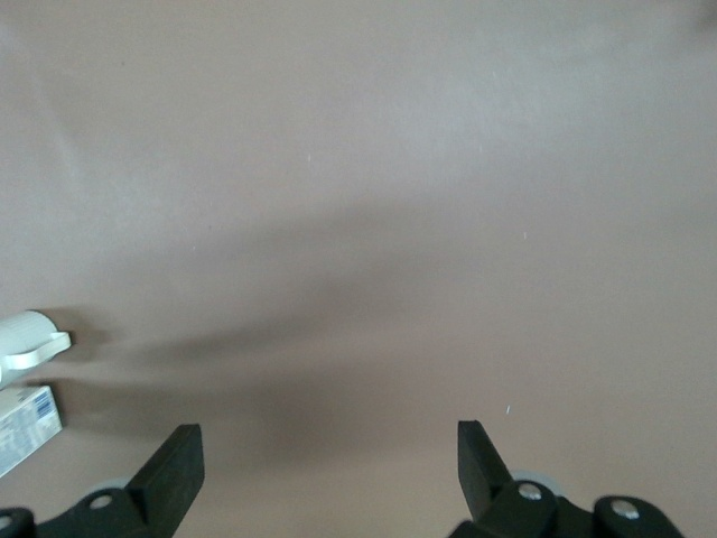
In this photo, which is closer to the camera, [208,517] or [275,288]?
[275,288]

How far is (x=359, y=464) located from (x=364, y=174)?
0.394 metres

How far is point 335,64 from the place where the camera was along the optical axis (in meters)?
0.475

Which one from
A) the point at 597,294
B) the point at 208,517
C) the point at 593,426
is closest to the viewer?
the point at 597,294

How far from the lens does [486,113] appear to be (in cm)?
47.1

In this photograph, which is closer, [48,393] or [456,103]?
[456,103]

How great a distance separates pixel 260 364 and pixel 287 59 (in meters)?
0.378

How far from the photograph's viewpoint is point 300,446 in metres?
0.605

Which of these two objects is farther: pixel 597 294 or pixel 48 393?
pixel 48 393

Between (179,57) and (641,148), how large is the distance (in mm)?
522

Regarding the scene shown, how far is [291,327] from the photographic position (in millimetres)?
561

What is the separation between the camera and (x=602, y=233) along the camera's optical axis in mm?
488

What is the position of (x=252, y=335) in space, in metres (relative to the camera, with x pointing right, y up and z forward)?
(-0.143, -0.085, 0.570)

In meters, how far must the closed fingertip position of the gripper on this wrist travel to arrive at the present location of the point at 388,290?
0.374

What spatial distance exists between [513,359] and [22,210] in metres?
0.660

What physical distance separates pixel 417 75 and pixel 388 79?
0.032 metres

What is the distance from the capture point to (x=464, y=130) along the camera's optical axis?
0.478 m

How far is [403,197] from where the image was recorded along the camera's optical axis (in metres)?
0.504

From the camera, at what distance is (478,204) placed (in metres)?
0.496

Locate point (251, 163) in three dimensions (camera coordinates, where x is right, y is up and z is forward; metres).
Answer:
(-0.130, 0.128, 0.514)

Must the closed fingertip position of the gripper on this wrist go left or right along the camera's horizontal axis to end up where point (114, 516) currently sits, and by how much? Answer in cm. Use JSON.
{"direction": "left", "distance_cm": 4.5}

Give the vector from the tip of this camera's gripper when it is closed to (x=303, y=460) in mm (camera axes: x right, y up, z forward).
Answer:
(-72, -208, 446)

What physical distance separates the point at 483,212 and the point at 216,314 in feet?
1.180

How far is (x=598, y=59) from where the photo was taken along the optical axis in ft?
1.462

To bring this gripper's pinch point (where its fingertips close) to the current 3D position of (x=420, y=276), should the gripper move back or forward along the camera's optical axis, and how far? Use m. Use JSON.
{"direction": "forward", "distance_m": 0.361}

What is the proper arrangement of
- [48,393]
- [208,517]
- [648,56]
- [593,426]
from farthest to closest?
[208,517]
[48,393]
[593,426]
[648,56]

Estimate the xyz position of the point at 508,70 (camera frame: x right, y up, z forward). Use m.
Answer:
(0.156, 0.213, 0.458)
